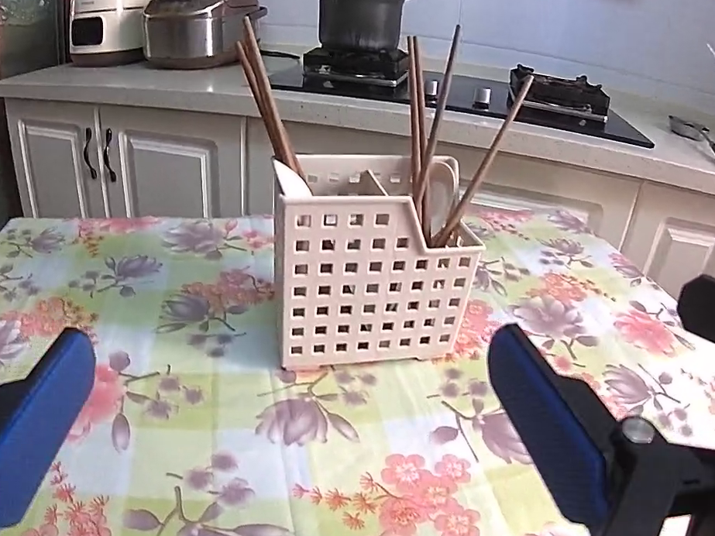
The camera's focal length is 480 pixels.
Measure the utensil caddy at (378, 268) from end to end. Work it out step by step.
Real span ≈ 16.0 cm
Edges: (378, 156), (378, 359)
Span in pixels = 359 − 156 = 203 px
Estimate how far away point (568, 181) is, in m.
0.721
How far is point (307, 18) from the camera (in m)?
1.359
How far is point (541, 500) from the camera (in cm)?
23.1
